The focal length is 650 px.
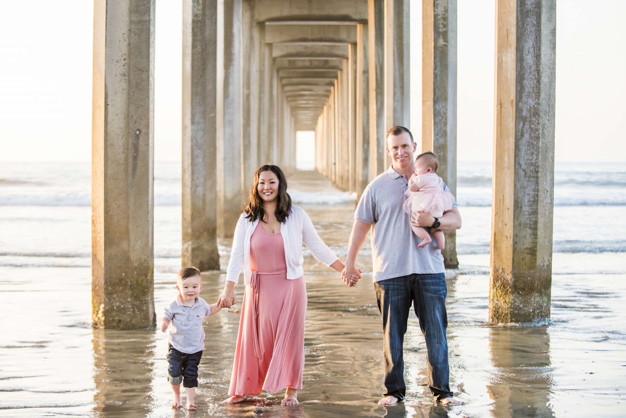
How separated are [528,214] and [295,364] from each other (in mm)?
2735

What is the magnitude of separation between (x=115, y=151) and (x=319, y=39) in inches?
719

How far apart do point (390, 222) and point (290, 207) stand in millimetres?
592

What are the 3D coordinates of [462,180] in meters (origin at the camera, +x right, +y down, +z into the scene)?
(10.05, -1.89, 43.94)

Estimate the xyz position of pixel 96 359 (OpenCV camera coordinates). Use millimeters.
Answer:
(-1557, 1081, 4684)

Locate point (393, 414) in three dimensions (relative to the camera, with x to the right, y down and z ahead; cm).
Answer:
(43, 111, 352)

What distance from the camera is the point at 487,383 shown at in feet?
13.4

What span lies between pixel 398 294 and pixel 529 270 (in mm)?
2325

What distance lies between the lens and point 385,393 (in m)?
3.79

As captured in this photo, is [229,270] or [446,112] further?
[446,112]

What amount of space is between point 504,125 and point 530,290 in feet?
4.72

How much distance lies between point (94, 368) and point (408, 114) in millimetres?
8558

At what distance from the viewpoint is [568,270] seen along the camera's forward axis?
9.46m

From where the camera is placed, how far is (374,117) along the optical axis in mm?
14922

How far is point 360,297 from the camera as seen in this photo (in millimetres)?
7230

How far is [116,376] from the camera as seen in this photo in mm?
4277

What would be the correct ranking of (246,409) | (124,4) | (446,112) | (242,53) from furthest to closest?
1. (242,53)
2. (446,112)
3. (124,4)
4. (246,409)

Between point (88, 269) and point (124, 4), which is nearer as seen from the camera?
point (124, 4)

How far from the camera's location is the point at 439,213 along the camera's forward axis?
3.59 metres

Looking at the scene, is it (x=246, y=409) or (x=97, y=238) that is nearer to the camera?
(x=246, y=409)

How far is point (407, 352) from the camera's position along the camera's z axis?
4895mm

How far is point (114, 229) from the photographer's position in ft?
17.7

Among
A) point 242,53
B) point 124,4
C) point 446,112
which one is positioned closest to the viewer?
point 124,4
